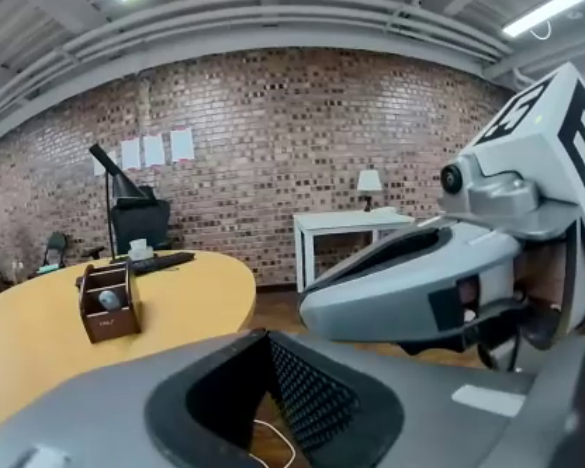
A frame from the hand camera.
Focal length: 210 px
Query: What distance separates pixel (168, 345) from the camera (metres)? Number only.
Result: 0.30
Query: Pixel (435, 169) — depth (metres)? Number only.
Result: 2.03
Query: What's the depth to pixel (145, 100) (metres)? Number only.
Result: 1.53
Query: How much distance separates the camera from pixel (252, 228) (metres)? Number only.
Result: 1.91
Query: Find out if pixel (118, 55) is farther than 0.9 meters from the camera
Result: Yes.
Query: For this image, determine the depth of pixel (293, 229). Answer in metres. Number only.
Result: 1.96
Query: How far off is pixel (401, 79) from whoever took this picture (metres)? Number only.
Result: 1.81
